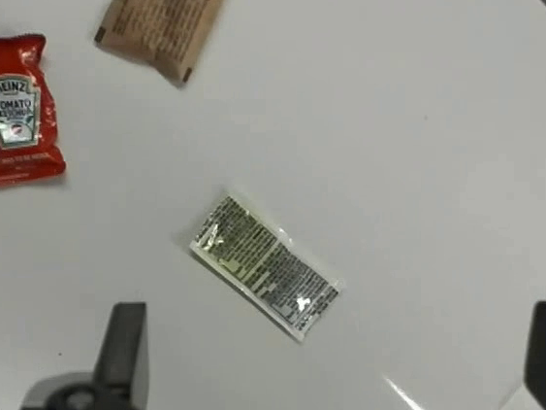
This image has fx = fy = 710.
The vector from the silvery packet located at (268, 267) to the spot at (439, 380) has a length of 4 inches.
The vector from the spot at (356, 19) to the spot at (277, 82) has a length of 2 inches.
The vector from the spot at (354, 1) to the spot at (40, 286) has a length of 8 inches.
